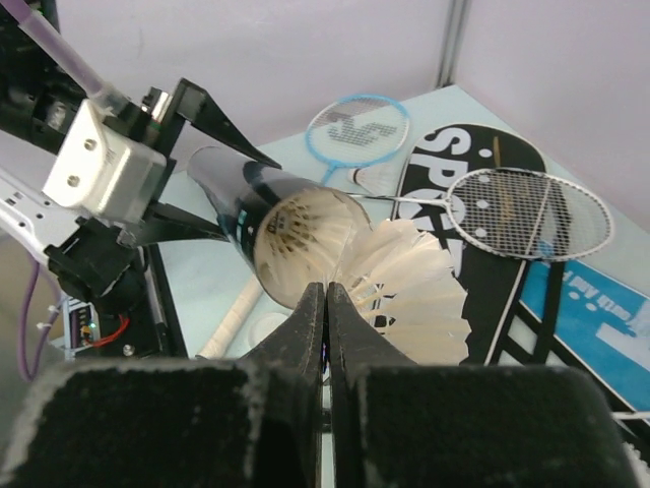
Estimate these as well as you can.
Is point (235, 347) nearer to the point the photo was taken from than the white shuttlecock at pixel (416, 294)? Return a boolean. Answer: False
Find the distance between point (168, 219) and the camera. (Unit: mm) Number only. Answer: 285
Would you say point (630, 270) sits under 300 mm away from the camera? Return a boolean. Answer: False
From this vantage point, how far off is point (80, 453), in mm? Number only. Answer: 30
